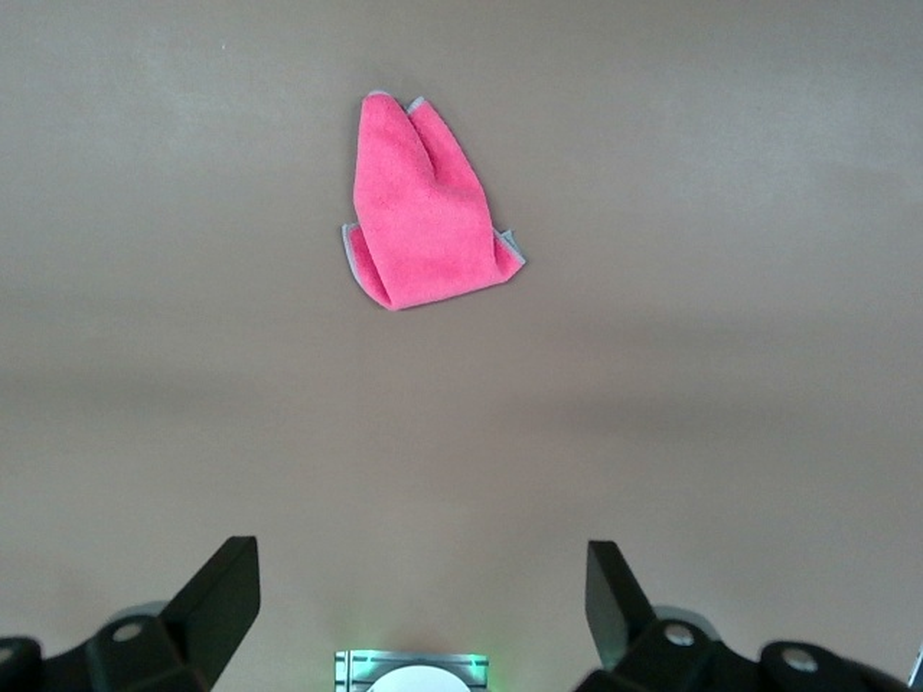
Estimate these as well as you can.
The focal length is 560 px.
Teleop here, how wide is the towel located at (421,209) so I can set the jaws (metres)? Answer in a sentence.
To fit around the towel located at (421,209), the fingers should spread 0.147 m.

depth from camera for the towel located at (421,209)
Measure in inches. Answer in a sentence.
The camera is separated from the towel located at (421,209) by 20.7 in.

